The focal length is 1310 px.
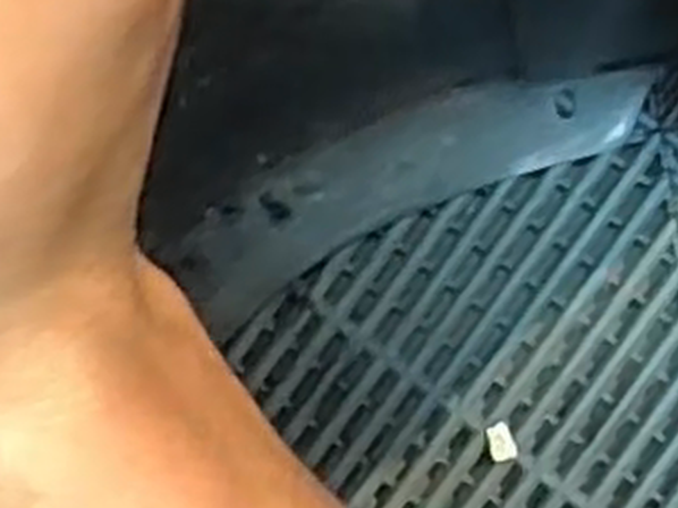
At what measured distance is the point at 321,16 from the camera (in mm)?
441

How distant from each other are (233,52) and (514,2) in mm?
96

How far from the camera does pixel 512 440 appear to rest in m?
0.518

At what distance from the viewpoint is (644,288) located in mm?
515

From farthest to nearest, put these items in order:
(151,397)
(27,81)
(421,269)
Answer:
1. (421,269)
2. (151,397)
3. (27,81)

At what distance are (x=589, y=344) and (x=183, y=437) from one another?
0.330 metres

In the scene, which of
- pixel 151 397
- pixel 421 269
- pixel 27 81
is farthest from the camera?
pixel 421 269

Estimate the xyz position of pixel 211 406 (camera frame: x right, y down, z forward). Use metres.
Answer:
(-0.021, 0.026, 0.225)

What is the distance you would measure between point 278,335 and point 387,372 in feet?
0.163

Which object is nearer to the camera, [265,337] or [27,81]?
[27,81]

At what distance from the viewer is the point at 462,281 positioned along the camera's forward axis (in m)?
0.535

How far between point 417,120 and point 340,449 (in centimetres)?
13.9

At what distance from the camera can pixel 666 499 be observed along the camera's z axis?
505mm

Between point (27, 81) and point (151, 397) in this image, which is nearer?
point (27, 81)

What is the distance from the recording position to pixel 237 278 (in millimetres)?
542

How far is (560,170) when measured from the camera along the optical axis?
0.526 meters

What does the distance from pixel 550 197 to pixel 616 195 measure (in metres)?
0.027

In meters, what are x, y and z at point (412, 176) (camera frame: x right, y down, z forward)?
(0.030, -0.031, 0.534)

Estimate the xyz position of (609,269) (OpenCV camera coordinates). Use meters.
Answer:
(0.108, 0.006, 0.520)

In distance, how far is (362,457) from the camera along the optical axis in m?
0.541

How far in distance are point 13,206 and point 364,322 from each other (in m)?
0.370

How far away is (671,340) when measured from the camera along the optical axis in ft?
1.668
